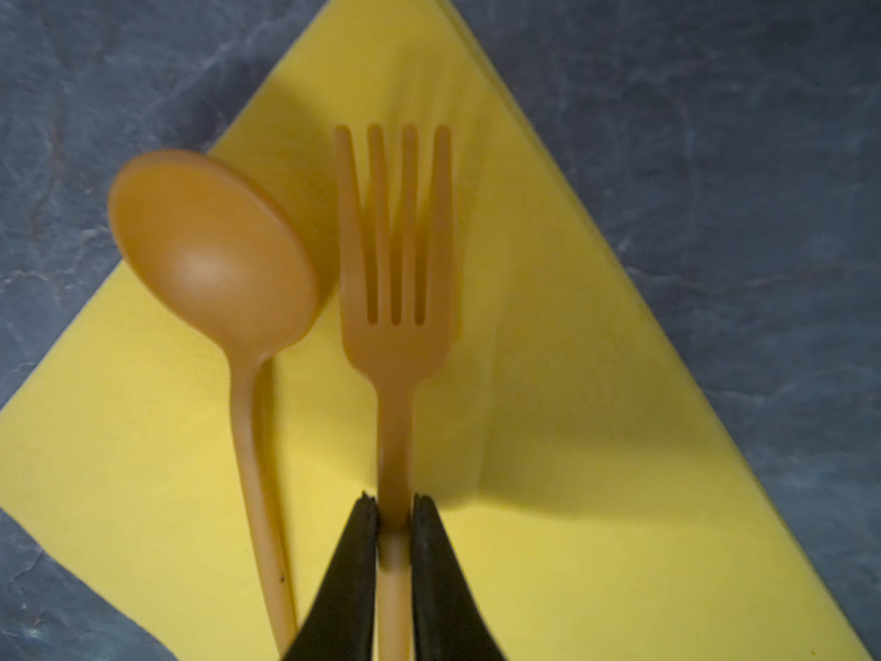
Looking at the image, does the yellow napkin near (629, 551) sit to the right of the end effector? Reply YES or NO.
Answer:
YES
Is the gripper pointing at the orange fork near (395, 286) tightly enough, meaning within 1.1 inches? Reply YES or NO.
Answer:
NO
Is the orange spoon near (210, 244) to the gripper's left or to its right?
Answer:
left
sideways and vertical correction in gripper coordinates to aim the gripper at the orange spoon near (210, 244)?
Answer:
left: 1.3 inches, up: 2.4 inches
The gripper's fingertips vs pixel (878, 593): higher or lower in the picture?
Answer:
higher
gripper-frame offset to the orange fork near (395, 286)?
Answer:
right: 0.1 inches, up: 2.1 inches, forward: 0.4 inches
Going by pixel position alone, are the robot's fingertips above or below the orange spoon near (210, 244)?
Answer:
below
